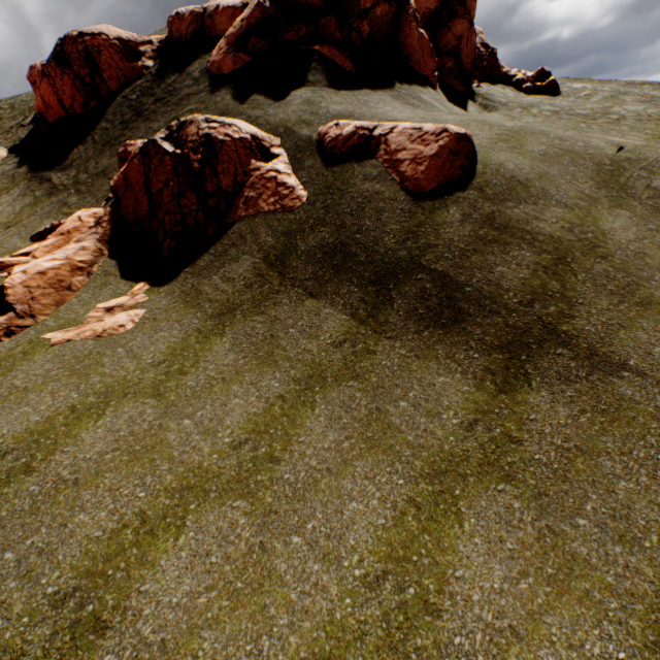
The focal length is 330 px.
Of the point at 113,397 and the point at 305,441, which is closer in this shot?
the point at 305,441

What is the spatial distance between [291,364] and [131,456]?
3.46m

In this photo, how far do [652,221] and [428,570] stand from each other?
1119 cm

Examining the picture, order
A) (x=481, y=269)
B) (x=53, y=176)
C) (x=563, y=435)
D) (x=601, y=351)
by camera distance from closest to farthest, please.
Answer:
(x=563, y=435) → (x=601, y=351) → (x=481, y=269) → (x=53, y=176)

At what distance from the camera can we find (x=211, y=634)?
4152 millimetres

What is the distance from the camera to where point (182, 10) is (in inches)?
674

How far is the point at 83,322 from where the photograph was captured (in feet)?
29.4

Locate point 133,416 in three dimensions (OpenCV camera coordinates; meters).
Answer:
(-4.00, 1.75, 6.72)

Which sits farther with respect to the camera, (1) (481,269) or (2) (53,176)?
(2) (53,176)

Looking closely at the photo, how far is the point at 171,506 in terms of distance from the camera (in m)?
5.38

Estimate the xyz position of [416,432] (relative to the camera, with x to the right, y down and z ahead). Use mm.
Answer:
(1597, 1903, 6121)

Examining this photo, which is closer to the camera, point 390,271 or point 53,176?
point 390,271

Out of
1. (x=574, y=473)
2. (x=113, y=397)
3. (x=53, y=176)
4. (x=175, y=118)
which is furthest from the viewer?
(x=53, y=176)

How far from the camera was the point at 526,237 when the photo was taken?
8.28m

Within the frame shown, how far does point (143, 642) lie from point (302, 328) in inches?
228

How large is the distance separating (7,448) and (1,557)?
6.79 ft

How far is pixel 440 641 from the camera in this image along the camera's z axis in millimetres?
4113

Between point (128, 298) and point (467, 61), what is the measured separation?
92.5ft

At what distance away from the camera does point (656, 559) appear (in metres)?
4.61

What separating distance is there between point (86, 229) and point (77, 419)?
762 cm

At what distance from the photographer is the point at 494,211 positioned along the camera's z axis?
8.70m

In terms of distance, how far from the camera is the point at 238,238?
397 inches

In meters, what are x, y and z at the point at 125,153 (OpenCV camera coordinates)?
(-7.73, -6.68, 12.46)
